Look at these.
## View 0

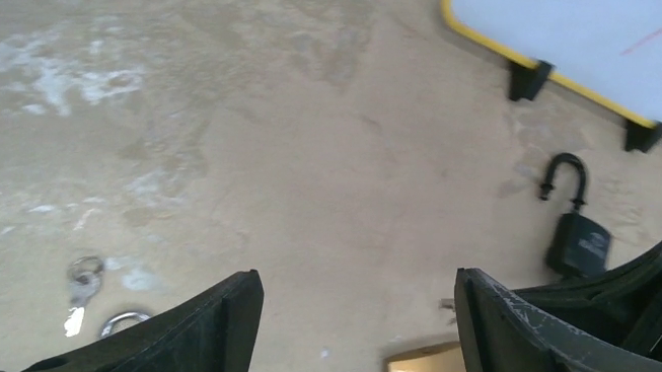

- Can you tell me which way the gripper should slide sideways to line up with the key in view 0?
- Left
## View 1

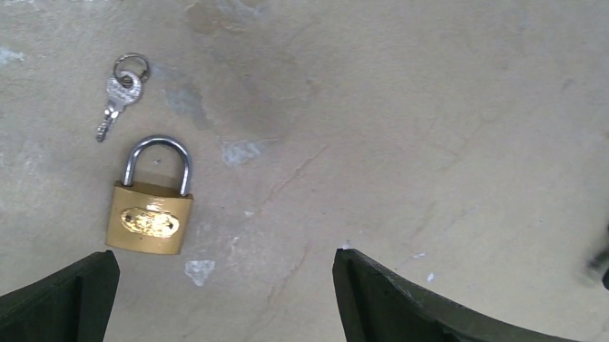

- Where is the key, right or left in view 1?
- Left
